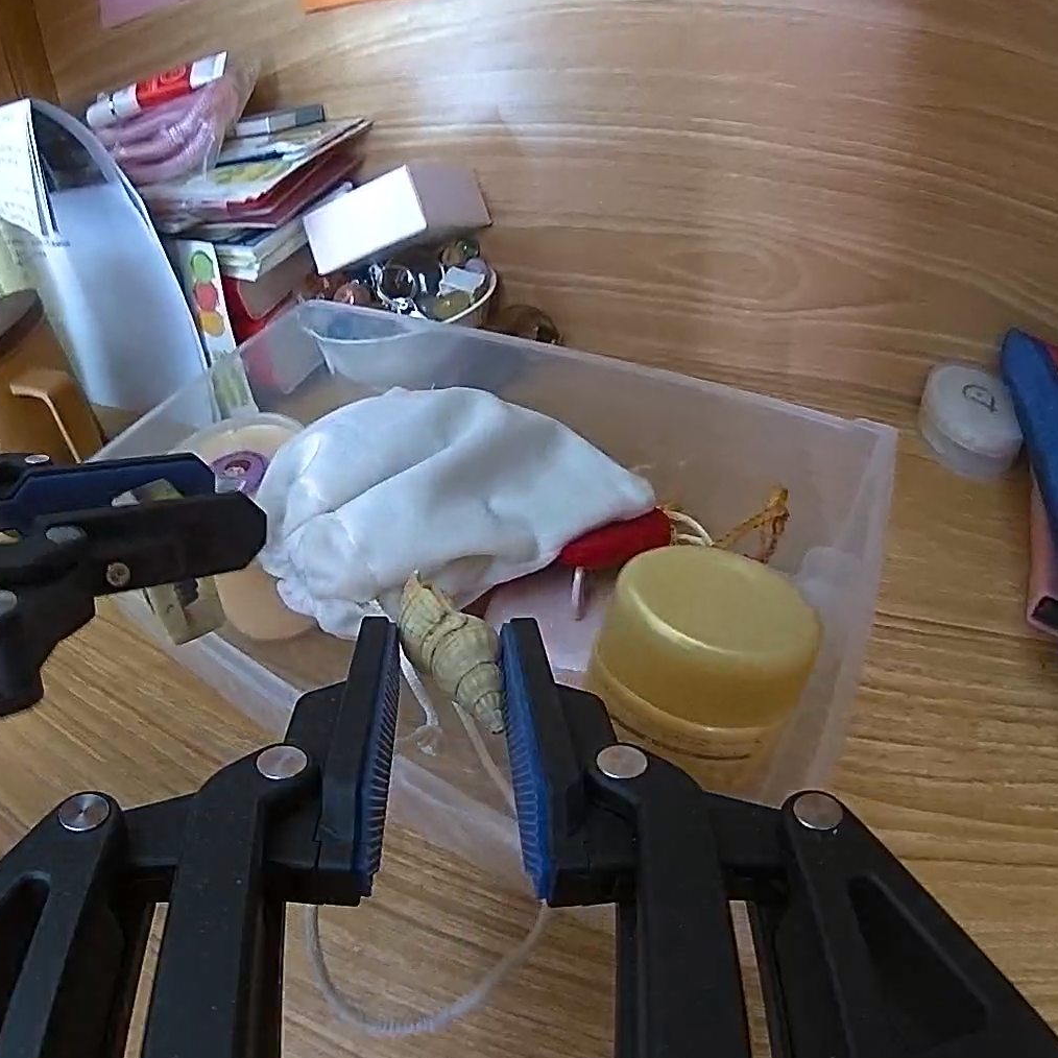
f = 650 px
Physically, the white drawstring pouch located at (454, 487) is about 0.095 m in length.
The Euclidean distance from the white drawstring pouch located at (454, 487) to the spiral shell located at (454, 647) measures 0.053 m.
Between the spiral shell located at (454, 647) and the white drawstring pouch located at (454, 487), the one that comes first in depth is the spiral shell.
